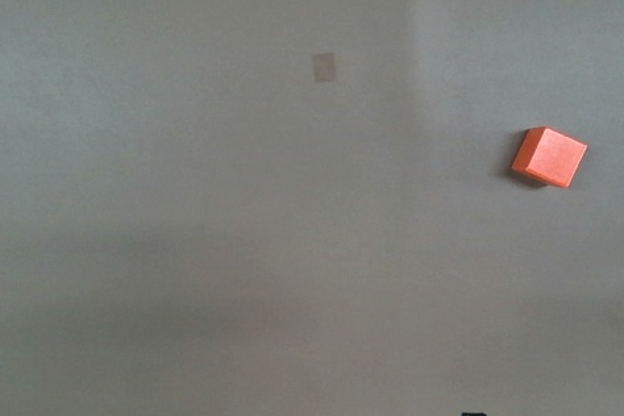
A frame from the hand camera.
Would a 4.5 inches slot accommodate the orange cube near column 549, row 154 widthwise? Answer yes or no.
Yes

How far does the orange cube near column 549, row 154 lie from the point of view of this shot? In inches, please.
About 20.5 inches

